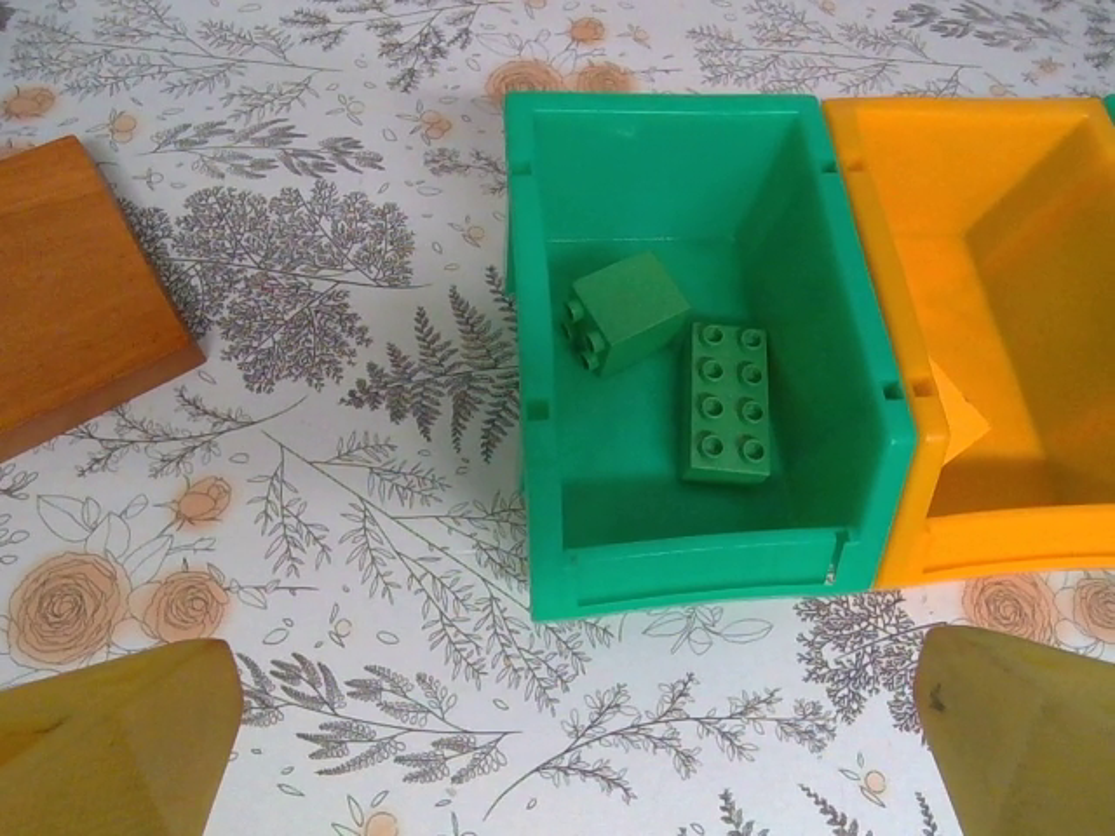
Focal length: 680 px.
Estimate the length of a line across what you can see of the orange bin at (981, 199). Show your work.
Actual size ≈ 18.0 cm
Edge pixels: (968, 101), (1012, 569)
Size in pixels = √((1012 − 968)² + (569 − 101)²) = 470 px
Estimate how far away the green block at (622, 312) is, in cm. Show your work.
Actual size ≈ 4.8 cm
Edge pixels: (570, 339), (676, 286)
Size in pixels = √((676 − 570)² + (339 − 286)²) = 119 px
Depth = focal length × actual size / size in pixels = 680 × 4.8 / 119 = 27.4 cm
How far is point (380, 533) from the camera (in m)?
0.26
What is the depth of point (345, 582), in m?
0.25
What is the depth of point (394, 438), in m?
0.28
